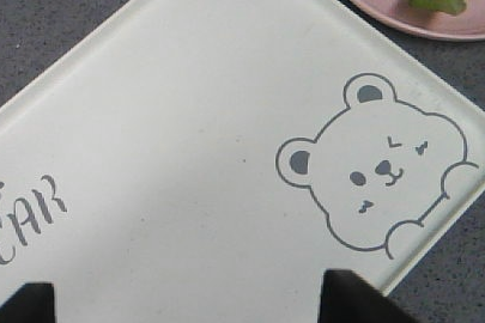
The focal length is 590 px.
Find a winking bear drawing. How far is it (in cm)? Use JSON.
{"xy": [377, 168], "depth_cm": 39.0}
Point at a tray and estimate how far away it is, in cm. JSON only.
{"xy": [236, 142], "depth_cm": 40.2}
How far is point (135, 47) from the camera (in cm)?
43.1
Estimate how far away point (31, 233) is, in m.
0.389
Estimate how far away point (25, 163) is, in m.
0.405
